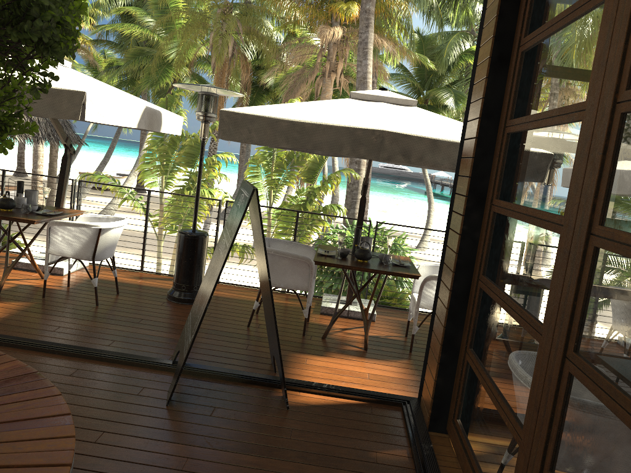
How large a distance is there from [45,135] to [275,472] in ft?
54.5

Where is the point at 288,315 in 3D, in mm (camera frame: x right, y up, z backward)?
(-273, -912, -5560)

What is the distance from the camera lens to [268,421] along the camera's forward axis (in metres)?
3.33

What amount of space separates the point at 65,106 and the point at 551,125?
130 inches

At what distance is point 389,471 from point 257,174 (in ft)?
34.1

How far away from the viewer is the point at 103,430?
298 cm

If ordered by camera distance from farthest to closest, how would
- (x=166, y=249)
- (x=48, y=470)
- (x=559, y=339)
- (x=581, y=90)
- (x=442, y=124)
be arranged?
(x=166, y=249), (x=442, y=124), (x=581, y=90), (x=559, y=339), (x=48, y=470)

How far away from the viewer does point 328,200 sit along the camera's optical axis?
5392 centimetres

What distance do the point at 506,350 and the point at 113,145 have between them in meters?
30.9

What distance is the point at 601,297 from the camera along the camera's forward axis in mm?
1786

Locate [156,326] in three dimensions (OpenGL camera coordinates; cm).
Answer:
(-137, -87, -472)

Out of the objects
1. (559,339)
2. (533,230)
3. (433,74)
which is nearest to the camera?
(559,339)

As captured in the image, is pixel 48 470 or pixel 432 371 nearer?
pixel 48 470

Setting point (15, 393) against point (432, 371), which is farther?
point (432, 371)

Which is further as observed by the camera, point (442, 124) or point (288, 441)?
point (442, 124)

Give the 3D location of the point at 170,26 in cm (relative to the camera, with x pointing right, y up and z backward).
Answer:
(-757, 1039, -2848)

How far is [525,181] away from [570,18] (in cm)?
76

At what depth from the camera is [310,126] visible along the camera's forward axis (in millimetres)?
3905

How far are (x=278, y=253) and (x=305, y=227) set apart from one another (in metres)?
6.00

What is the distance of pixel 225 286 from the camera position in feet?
21.0

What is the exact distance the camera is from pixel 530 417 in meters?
2.17

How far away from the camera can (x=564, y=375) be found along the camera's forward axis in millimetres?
1949

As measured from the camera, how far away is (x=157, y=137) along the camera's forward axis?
1218cm
